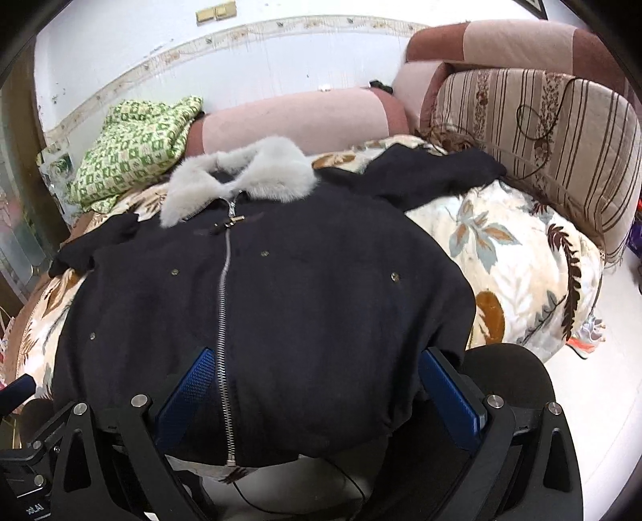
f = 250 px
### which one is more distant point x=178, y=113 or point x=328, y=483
point x=178, y=113

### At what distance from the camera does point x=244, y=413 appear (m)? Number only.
0.165

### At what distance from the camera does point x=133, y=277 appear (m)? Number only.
0.271

